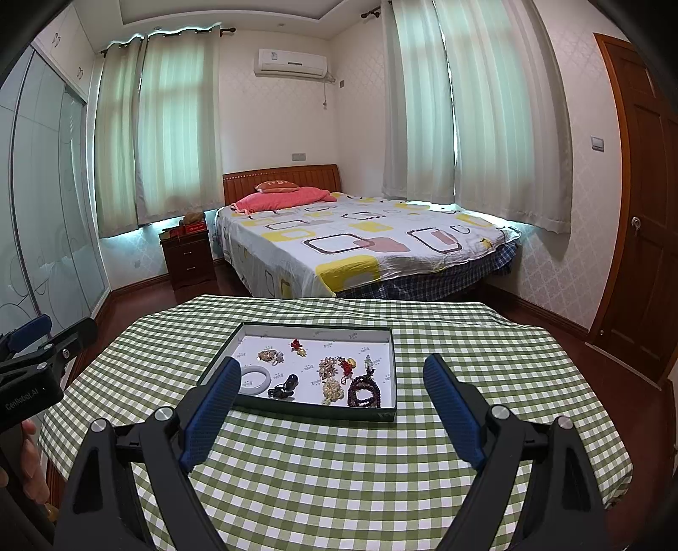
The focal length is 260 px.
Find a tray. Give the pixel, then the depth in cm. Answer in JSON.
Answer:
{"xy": [383, 413], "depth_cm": 33.8}

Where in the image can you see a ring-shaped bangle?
[255, 379]

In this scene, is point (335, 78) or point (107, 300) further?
point (335, 78)

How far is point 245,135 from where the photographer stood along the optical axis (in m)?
2.276

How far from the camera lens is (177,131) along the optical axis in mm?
1811

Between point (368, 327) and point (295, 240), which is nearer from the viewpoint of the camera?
point (368, 327)

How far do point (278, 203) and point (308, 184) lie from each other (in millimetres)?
789

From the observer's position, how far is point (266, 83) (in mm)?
2126

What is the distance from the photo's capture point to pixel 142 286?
217.5cm

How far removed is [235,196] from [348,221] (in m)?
1.551

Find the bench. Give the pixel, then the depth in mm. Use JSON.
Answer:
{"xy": [339, 474], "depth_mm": 275}

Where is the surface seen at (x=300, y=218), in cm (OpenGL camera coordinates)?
(-18.6, 44.6, -155.1)

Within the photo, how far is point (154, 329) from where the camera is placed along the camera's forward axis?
1.982 ft

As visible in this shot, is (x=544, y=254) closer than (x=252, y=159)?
Yes

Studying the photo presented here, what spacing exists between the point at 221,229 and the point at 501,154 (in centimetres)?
222.7

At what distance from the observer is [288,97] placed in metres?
2.323

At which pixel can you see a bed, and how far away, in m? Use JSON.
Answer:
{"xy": [360, 246], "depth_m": 0.943}

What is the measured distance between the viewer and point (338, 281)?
77.6cm

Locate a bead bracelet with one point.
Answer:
(364, 391)

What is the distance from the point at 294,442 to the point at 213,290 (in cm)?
199.4

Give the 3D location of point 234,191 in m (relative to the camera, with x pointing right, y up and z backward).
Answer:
(-0.971, 1.013, -2.367)

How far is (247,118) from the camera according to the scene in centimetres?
220.2
